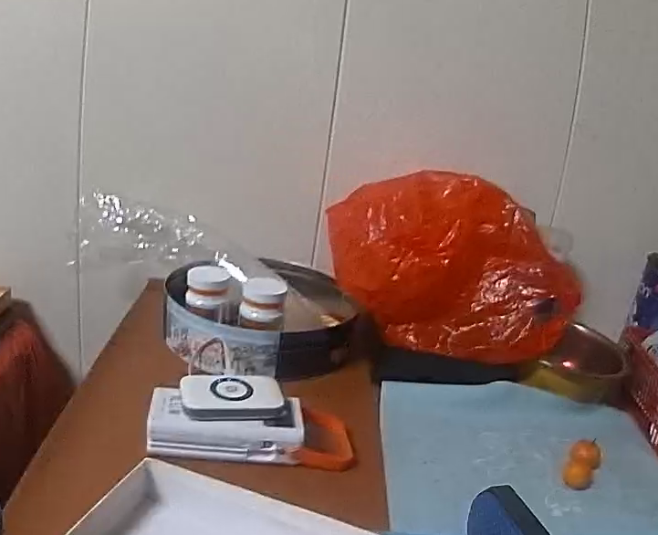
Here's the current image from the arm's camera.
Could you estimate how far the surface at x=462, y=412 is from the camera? Somewhere near 0.646 m.
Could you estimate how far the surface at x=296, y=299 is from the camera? Somewhere near 0.732 m.
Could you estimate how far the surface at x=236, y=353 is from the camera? Somewhere near 0.638 m.
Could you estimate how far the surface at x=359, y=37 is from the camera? Somewhere near 0.801 m.
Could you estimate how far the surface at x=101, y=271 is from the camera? Somewhere near 0.893 m.
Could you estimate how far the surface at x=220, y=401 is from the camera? Somewhere near 0.503 m.
